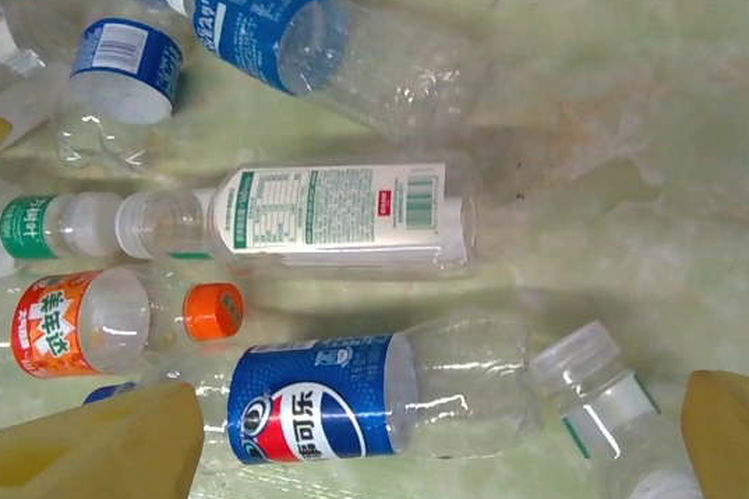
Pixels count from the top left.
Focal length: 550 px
Query: In the camera image, which side of the white-labelled bottle at column 336, row 216, left or right, is the one nearer the gripper?
Result: right
Query: If detections are sorted by top-left-origin y in descending order, which comes first, the green-trimmed bottle at column 622, row 414 or the white-labelled bottle at column 336, row 216?
Result: the green-trimmed bottle
Query: Explaining to a person looking back at the camera: is the blue-and-red labelled bottle at column 357, row 393 on their left or right relative to the green-trimmed bottle at column 622, row 414?
Result: right
Query: Would shifting the blue-and-red labelled bottle at column 357, row 393 a little to the right in the picture bring it closer to the green-trimmed bottle at column 622, row 414 there?
Result: yes
